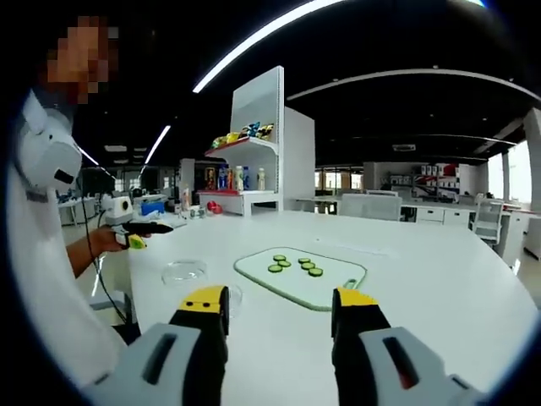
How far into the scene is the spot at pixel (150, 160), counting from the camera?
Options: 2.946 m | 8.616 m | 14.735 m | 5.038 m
5.038 m
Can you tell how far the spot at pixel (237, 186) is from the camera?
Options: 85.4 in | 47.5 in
47.5 in
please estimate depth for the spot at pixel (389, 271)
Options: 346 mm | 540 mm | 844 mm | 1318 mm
346 mm
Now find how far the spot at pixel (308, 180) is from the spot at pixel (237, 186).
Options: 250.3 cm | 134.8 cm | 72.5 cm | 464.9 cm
250.3 cm
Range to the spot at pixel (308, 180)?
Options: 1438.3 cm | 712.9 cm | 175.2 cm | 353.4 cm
353.4 cm
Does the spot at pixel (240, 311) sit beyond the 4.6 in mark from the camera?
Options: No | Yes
Yes
